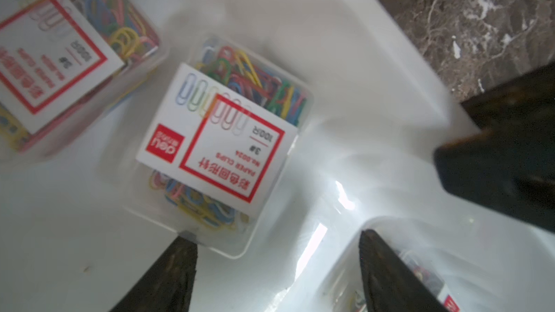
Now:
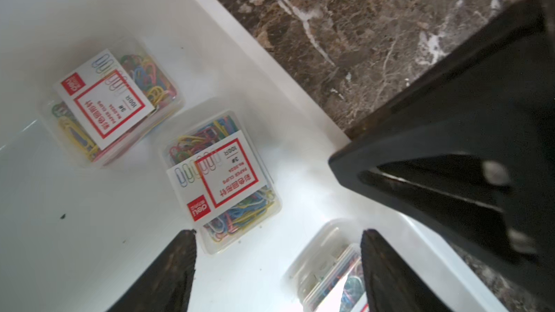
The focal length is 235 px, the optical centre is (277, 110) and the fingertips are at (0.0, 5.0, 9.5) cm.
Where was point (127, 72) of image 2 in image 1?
[71, 1]
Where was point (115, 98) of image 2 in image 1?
[51, 44]
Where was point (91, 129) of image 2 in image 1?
[9, 98]
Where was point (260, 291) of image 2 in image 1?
out of view
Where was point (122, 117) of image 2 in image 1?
[66, 77]
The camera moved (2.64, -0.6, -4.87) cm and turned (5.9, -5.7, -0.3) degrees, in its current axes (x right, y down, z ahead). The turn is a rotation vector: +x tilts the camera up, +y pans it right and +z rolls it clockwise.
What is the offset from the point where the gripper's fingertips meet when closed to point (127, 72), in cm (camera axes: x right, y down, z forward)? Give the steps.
Match in image 1: (71, 1)
Lens distortion: small
Without the rotation = (71, 1) rotated by (-5.9, 5.7, 0.3) degrees = (116, 35)
Disparity in y = 35 - 72 = -37 px
Pixels from centre = 35 - 110 = -75 px
Depth = (focal length × move down - pixels from centre × move ahead) / disparity = (235 × (-0.6) - (-75) × (-4.87)) / (-37) = (-141 - 365.25) / (-37) = -506.25 / (-37) = 13.7 cm
Right of the camera = (x - centre x) × depth / focal length = (127 - 277) × 13.7 / 235 = -8.7 cm
Down from the camera = (y - centre y) × depth / focal length = (72 - 110) × 13.7 / 235 = -2.2 cm
From the fingertips = (right, down, depth) - fingertips = (-8.7, -2.2, 13.7) - (0.0, 5.0, 9.5) = (-8.7, -7.2, 4.2) cm
If I closed now, would that point be between the fingertips? no
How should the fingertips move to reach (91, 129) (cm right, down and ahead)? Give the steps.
Match in image 1: (9, 98)
Lens distortion: small
Without the rotation = (9, 98) rotated by (-5.9, 5.7, 0.3) degrees = (57, 121)
Disparity in x = 57 - 91 = -34 px
Pixels from centre = 57 - 277 = -220 px
Depth = (focal length × move right - pixels from centre × move ahead) / disparity = (235 × 2.64 - (-220) × (-4.87)) / (-34) = (620.4 - 1071.4) / (-34) = -451 / (-34) = 13.3 cm
Right of the camera = (x - centre x) × depth / focal length = (91 - 277) × 13.3 / 235 = -10.5 cm
Down from the camera = (y - centre y) × depth / focal length = (129 - 110) × 13.3 / 235 = 1.1 cm
From the fingertips = (right, down, depth) - fingertips = (-10.5, 1.1, 13.3) - (0.0, 5.0, 9.5) = (-10.5, -3.9, 3.8) cm
If I closed now, would that point be between the fingertips? no
